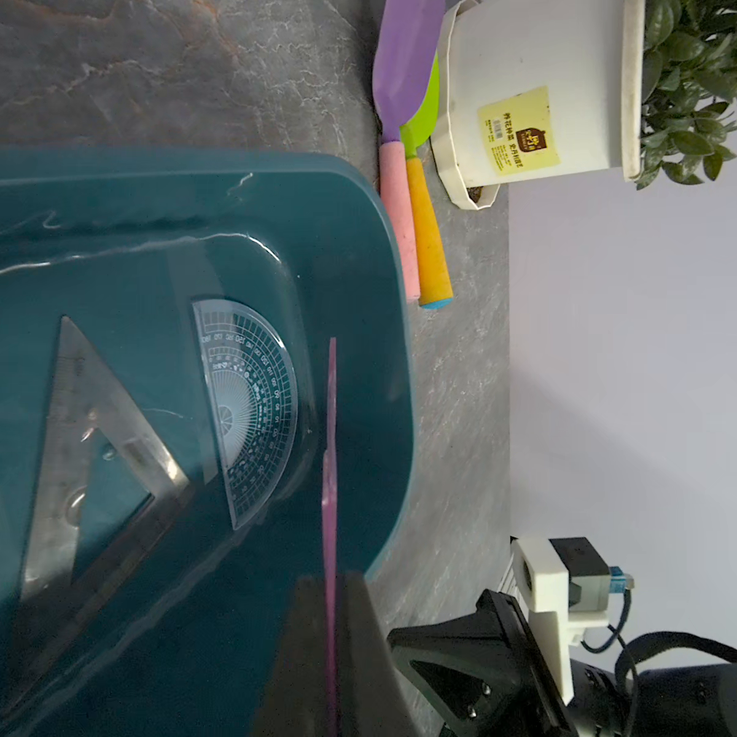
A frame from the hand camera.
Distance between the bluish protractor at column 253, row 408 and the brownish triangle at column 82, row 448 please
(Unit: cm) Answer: The bluish protractor at column 253, row 408 and the brownish triangle at column 82, row 448 are 7.9 centimetres apart.
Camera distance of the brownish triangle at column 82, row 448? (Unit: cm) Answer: Looking through the camera, the brownish triangle at column 82, row 448 is about 14.3 centimetres away.
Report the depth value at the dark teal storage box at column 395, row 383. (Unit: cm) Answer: The depth of the dark teal storage box at column 395, row 383 is 20.5 centimetres.
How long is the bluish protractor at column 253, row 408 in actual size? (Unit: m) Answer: The object referred to as the bluish protractor at column 253, row 408 is roughly 0.096 metres long.
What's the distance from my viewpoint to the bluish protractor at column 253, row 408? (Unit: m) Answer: The depth of the bluish protractor at column 253, row 408 is 0.204 metres.
